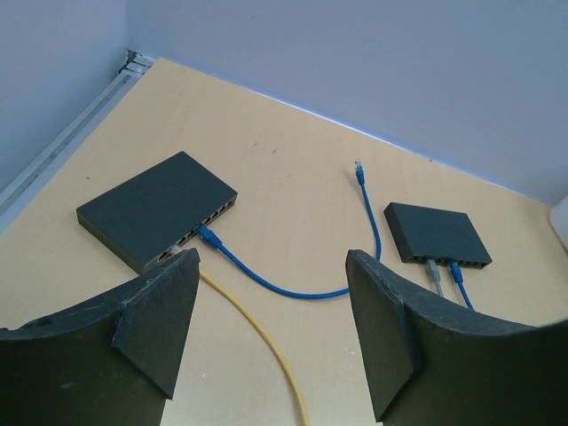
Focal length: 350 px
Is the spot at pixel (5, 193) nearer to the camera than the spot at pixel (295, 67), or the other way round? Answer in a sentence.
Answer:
Between the spot at pixel (295, 67) and the spot at pixel (5, 193), the lens is nearest to the spot at pixel (5, 193).
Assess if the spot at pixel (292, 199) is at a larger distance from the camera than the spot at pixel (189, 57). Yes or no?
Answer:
No.
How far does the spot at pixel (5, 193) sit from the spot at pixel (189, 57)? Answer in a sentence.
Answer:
Between the spot at pixel (189, 57) and the spot at pixel (5, 193), the distance is 39.7 cm.
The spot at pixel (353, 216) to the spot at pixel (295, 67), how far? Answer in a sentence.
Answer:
The distance of the spot at pixel (353, 216) from the spot at pixel (295, 67) is about 30.3 cm.
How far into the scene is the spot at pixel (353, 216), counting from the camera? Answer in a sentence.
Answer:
In camera coordinates, the spot at pixel (353, 216) has a depth of 53.5 cm.
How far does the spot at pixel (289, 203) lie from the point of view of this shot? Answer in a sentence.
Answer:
Measured from the camera, the spot at pixel (289, 203) is 50.7 cm away.
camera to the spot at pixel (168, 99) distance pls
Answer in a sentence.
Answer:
The spot at pixel (168, 99) is at a depth of 56.4 cm.
